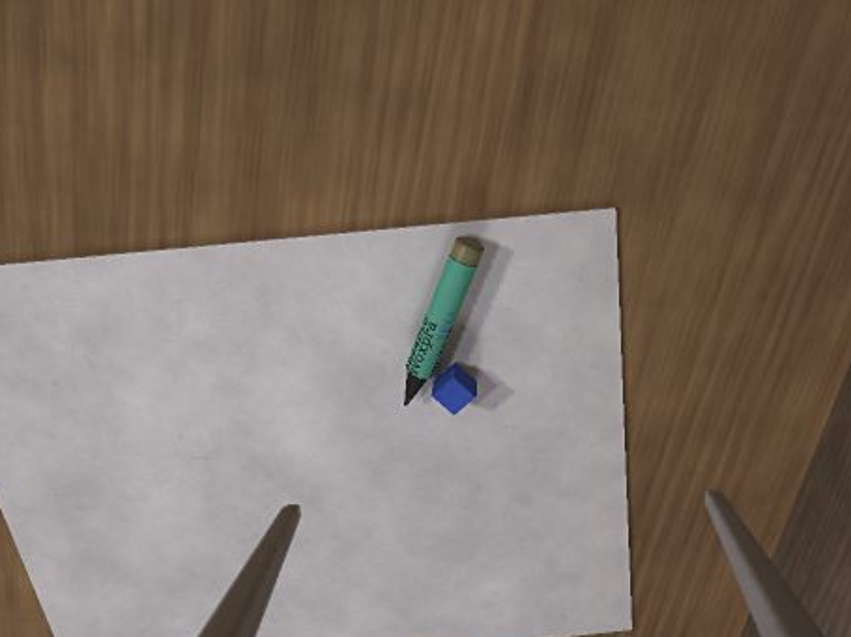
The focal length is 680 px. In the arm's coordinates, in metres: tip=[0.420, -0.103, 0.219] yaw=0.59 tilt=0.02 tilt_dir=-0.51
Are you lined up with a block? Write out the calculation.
Block: at (455, 389)
Going straight down, the gripper lands at: (494, 202)
Offset right in the picture ≈ -0.026 m
Offset up in the picture ≈ -0.109 m
Picture right, in the arm's axes = (cos(yaw), sin(yaw)) = (cos(0.59), sin(0.59)) = (0.831, 0.556)
Picture up, in the arm's axes = (-sin(yaw), cos(yaw)) = (-0.556, 0.831)
Move = offset right * picture right + offset up * picture up = -0.026 * (0.831, 0.556) + (-0.109) * (-0.556, 0.831) = (0.039, -0.105) m
New position = tip + move = (0.420, -0.103) + (0.039, -0.105) = (0.459, -0.208) m
Length of the move = sqrt(0.039^2 + (-0.105)^2) = 0.112 m
Lined up (within 0.02 m)? 0.112 >= 0.02, so no
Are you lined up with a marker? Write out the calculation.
Marker: at (442, 312)
Going straight down, the gripper lands at: (494, 202)
Offset right in the picture ≈ -0.031 m
Offset up in the picture ≈ -0.060 m
Picture right, in the arm's axes = (cos(yaw), sin(yaw)) = (cos(0.59), sin(0.59)) = (0.831, 0.556)
Picture up, in the arm's axes = (-sin(yaw), cos(yaw)) = (-0.556, 0.831)
Move = offset right * picture right + offset up * picture up = -0.031 * (0.831, 0.556) + (-0.060) * (-0.556, 0.831) = (0.008, -0.067) m
New position = tip + move = (0.420, -0.103) + (0.008, -0.067) = (0.428, -0.170) m
Length of the move = sqrt(0.008^2 + (-0.067)^2) = 0.067 m
Lined up (within 0.02 m)? 0.067 >= 0.02, so no
